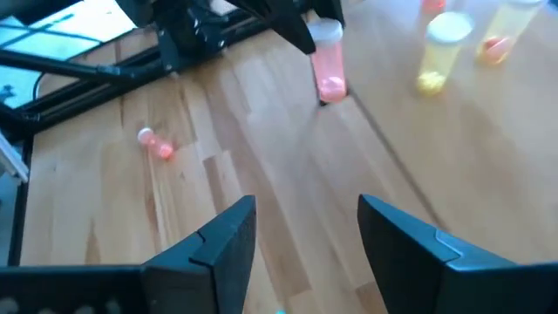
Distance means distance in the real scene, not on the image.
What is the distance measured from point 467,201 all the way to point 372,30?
192 millimetres

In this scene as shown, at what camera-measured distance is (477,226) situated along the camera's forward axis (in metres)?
0.19

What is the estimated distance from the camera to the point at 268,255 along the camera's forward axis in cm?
36.0

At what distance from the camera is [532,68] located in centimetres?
23.8

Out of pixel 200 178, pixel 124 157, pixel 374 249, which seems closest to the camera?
pixel 374 249

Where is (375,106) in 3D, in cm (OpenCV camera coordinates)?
(8.0, -4.6, 25.2)

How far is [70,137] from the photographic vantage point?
52.7cm

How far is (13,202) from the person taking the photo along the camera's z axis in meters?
0.48

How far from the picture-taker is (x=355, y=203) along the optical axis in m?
0.37

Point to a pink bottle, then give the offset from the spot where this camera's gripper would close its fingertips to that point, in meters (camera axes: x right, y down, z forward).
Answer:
[329, 59], offset (0.023, -0.095, 0.110)

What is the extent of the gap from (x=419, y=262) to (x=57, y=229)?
547mm

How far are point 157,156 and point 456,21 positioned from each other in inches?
17.19

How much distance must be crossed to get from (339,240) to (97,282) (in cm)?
33.9

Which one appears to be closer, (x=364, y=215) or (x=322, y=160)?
(x=364, y=215)

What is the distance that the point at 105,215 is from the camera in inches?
17.16

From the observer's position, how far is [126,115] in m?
0.52

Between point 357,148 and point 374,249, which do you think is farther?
point 357,148

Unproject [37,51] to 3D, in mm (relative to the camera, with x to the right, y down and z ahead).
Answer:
(-595, -257, 672)
